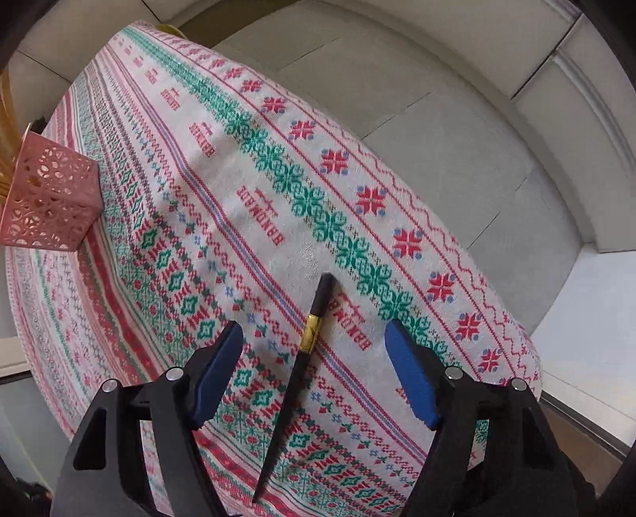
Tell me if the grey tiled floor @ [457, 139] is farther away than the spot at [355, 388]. Yes
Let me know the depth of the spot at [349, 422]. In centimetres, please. 11.5 centimetres
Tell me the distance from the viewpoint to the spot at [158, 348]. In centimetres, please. 13.3 centimetres
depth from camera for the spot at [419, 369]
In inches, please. 3.2 inches
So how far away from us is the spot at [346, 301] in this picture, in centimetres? 11.7 centimetres
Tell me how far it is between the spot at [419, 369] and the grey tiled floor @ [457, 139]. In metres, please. 0.510 metres
